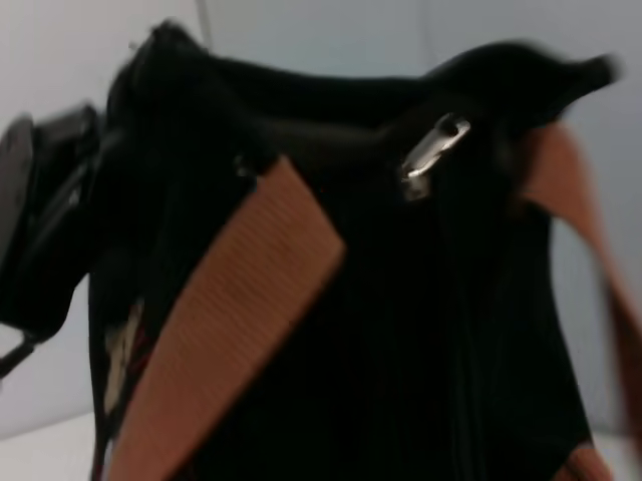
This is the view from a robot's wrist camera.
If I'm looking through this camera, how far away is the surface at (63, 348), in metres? The camera is 0.764 m from the surface at (63, 348).
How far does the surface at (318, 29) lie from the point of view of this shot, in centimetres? Somewhere near 67.4 cm.
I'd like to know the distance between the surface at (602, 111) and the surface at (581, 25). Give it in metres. approx 0.065 m
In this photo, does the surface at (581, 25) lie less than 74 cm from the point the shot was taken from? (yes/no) yes
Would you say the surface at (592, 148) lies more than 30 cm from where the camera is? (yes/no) yes
